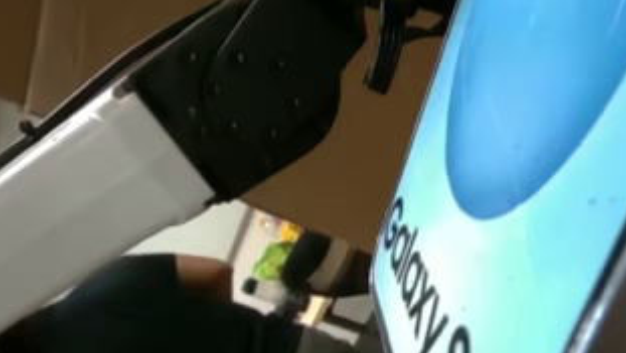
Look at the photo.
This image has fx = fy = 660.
So which is further, the spot at x=413, y=216 or the phone located at x=586, y=150? Answer: The spot at x=413, y=216 is further away.
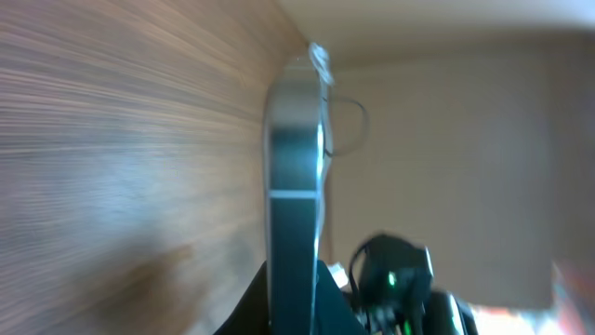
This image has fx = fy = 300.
So which is further, the spot at x=90, y=35 or the phone located at x=297, y=167? Answer: The spot at x=90, y=35 is further away.
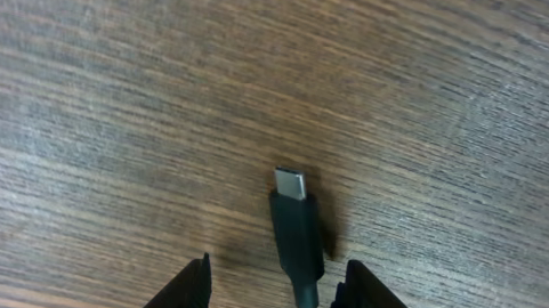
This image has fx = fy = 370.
So which is further, the spot at x=211, y=250 or the spot at x=219, y=89? Answer: The spot at x=211, y=250 is further away.
